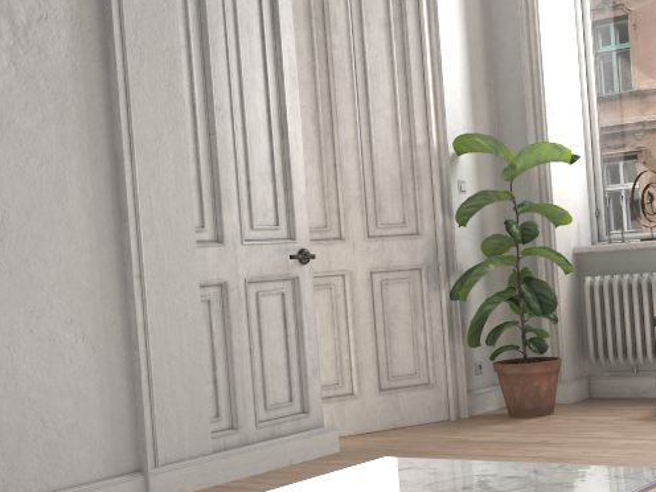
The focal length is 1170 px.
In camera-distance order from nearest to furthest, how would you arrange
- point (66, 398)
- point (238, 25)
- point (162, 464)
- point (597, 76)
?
point (66, 398), point (162, 464), point (238, 25), point (597, 76)

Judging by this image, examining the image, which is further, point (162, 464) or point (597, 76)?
point (597, 76)

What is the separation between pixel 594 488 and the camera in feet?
8.06

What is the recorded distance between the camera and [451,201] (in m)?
6.73

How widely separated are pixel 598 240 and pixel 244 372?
2.89 metres

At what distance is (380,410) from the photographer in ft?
21.2

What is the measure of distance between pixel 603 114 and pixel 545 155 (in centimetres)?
101

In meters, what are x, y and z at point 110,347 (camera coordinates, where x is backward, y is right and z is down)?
(-4.86, -0.88, 0.41)

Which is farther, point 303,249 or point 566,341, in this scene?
point 566,341

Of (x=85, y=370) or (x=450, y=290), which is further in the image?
(x=450, y=290)

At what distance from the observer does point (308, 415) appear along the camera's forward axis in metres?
5.77

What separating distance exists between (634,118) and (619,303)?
3.91ft

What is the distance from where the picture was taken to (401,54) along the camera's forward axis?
6.68m

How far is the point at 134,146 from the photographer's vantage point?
5.02 metres

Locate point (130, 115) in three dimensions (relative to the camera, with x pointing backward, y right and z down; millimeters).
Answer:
(-5022, -820, -542)

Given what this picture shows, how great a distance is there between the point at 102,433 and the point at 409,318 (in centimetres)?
229

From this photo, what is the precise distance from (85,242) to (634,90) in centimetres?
384

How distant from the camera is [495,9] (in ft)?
23.7

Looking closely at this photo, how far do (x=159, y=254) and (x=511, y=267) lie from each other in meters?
2.80

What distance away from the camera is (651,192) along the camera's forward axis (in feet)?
23.4

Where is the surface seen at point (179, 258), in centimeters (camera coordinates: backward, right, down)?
(-518, -64, 6)

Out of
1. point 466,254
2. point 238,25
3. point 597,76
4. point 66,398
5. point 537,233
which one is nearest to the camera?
point 66,398

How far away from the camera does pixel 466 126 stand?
22.9ft
